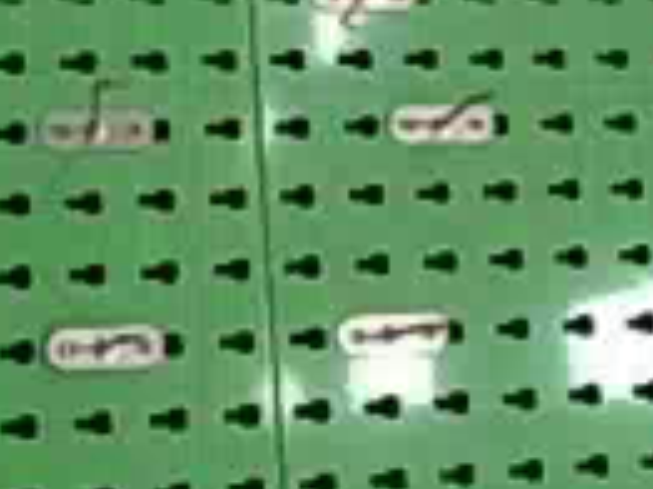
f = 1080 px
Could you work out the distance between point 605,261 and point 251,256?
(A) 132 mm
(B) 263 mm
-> B
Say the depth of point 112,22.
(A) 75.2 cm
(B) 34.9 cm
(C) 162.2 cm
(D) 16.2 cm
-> A
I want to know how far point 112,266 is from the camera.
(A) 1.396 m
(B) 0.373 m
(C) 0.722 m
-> C
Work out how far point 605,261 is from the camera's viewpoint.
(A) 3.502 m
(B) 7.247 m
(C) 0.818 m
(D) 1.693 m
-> C
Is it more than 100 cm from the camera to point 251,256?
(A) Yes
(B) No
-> B
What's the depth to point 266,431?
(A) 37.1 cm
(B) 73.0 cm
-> B
